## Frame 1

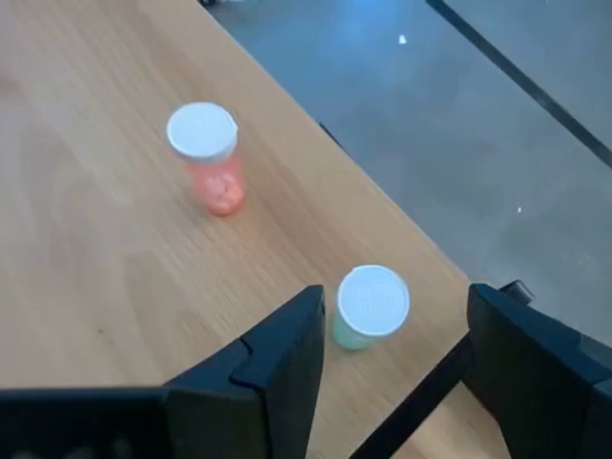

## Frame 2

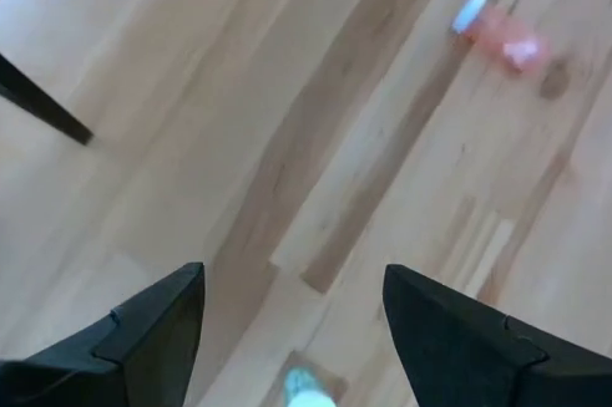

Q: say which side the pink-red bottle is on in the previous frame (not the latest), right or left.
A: left
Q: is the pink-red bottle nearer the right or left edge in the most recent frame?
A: right
